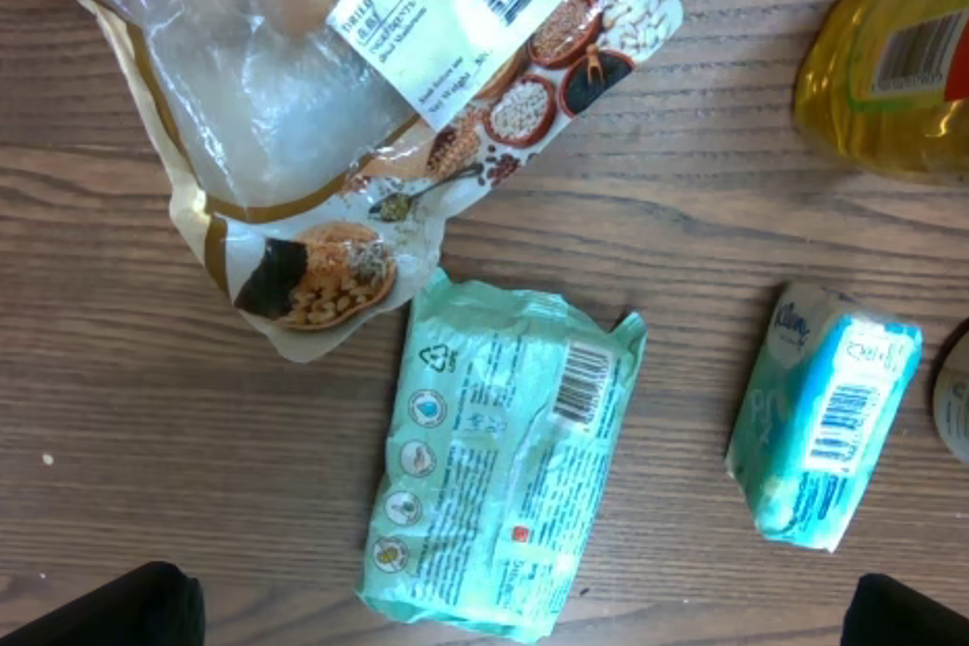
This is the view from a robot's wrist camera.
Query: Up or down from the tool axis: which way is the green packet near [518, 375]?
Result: down
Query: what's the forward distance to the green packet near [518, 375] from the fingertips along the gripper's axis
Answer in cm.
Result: 12.3
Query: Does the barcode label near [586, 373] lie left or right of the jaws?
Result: right
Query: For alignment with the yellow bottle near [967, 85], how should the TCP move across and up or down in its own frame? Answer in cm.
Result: 9.3 right, 6.4 up
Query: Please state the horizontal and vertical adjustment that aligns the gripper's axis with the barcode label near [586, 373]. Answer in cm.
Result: 2.3 right, 2.6 down
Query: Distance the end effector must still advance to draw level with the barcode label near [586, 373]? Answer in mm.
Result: 124
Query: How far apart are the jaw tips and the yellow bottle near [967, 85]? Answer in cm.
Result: 13.6
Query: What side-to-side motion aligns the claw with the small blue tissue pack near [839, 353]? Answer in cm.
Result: 9.0 right
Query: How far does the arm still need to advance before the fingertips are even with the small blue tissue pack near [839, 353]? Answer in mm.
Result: 99
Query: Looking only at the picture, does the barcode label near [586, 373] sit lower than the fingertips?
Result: no
